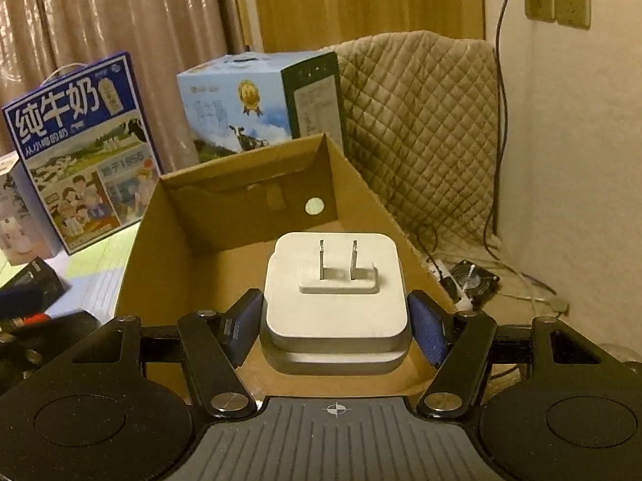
Q: Quick check: the white plug adapter wider than 8 centimetres?
A: no
Q: Depth estimate for the white plug adapter, please. I need it in centimeters. Leave out the unit.
A: 12.2
Q: Looking at this photo, what's the depth of the box? I need it in centimeters. Leave out the unit.
A: 45.0
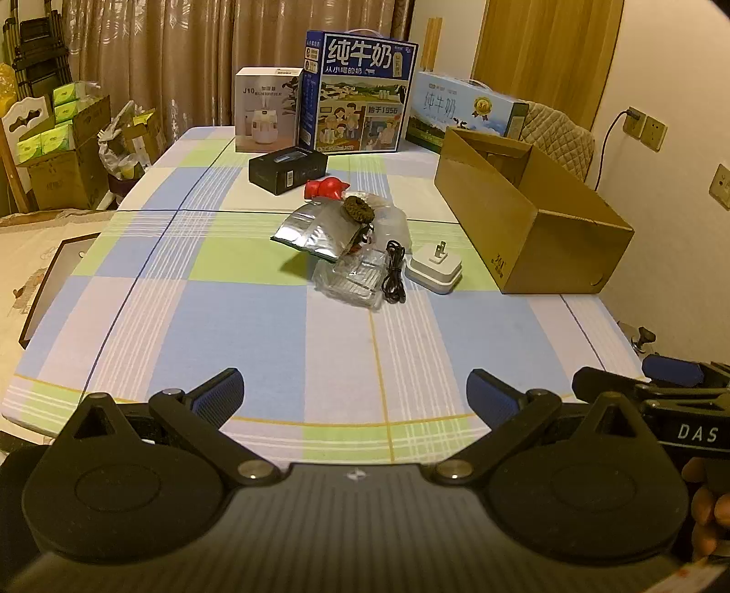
Q: Depth estimate for the humidifier box, please. I need it in centimeters. Leave out the unit.
A: 62.8
Q: Looking at this photo, what's the depth of the silver foil pouch? I need it in centimeters. Leave out the unit.
A: 39.9
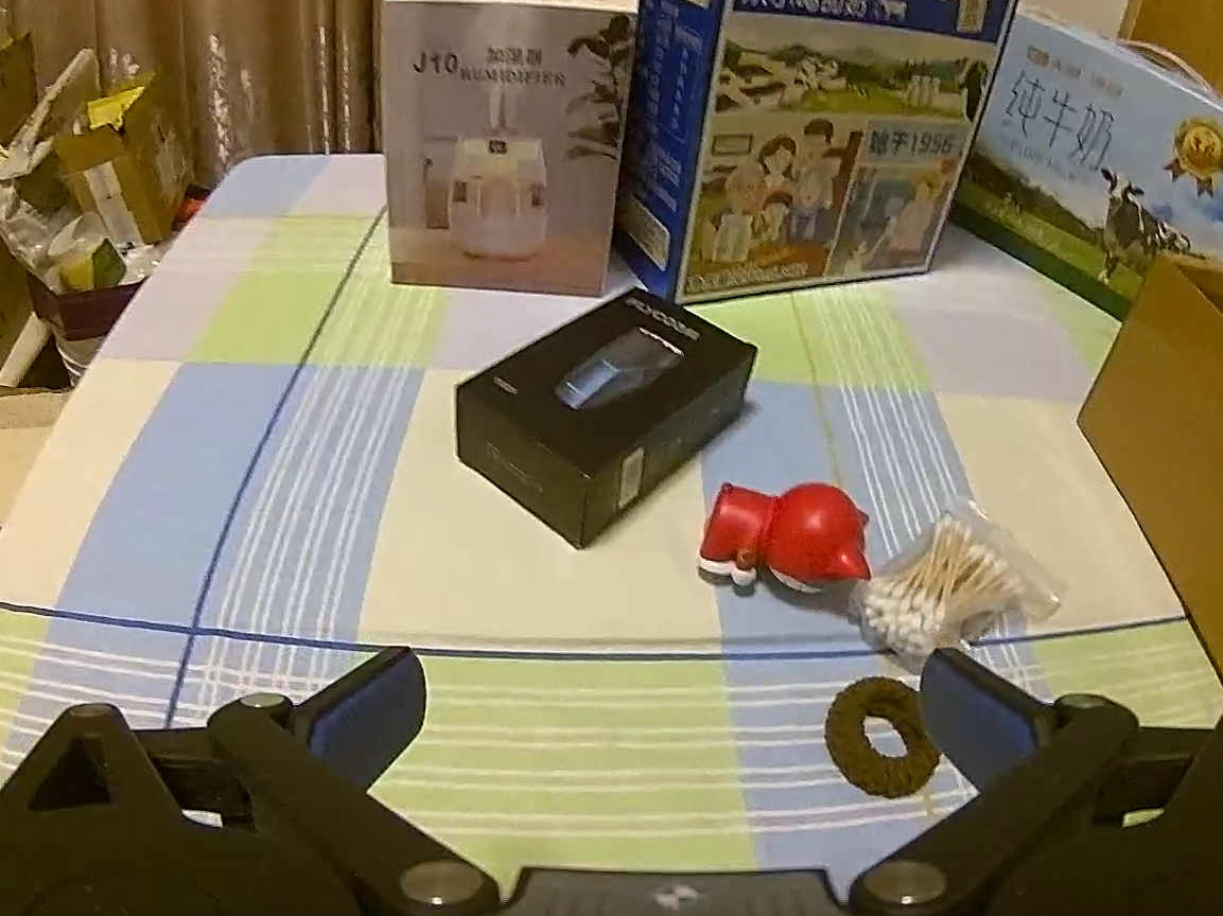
Q: Depth estimate for the black box at 607,414, please. I need it in centimeters. Leave out the unit.
A: 34.1
Q: Looking at this photo, what's the depth of the checked tablecloth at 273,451? I need it in centimeters. Leave out the unit.
A: 35.4
